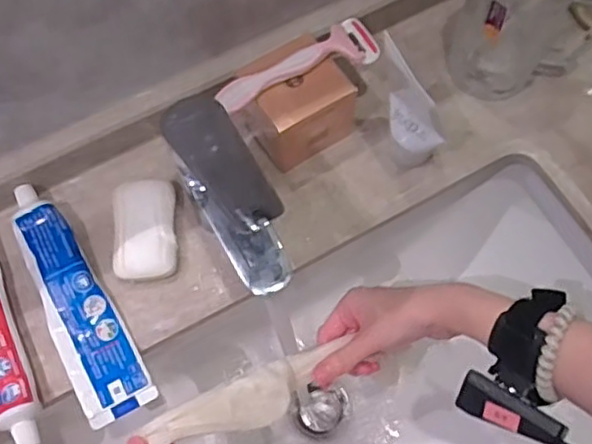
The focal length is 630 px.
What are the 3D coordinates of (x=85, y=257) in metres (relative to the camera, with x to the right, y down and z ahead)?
(-0.167, 0.028, 0.499)

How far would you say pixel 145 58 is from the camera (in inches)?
19.06

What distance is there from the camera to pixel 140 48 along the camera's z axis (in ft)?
1.55

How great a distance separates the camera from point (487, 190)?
0.61 meters

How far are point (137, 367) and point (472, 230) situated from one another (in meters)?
0.35

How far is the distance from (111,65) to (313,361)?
0.27 m

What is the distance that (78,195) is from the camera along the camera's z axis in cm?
53.1

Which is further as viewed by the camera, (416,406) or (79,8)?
(416,406)

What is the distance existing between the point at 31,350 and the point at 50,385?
0.03m

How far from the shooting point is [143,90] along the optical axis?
1.664ft

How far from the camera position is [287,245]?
1.669ft

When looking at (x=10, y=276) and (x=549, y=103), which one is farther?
(x=549, y=103)

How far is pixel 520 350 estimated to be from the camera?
40.2 cm

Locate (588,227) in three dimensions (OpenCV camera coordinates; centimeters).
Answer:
(24.0, 0.4, 51.6)

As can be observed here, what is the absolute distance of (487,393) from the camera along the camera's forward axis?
1.409 feet

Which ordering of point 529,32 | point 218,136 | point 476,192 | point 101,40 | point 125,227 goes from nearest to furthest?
point 218,136, point 101,40, point 125,227, point 529,32, point 476,192

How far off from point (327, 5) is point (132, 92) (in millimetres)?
183

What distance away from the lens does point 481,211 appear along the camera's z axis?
2.019 feet

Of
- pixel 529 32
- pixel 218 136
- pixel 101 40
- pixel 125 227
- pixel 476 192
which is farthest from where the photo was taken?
pixel 476 192

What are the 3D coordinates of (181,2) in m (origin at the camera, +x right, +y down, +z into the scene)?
(-0.082, -0.157, 0.452)

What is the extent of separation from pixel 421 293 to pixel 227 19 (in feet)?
0.85

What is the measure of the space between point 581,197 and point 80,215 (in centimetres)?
41.6

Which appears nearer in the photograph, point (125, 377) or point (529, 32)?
point (125, 377)
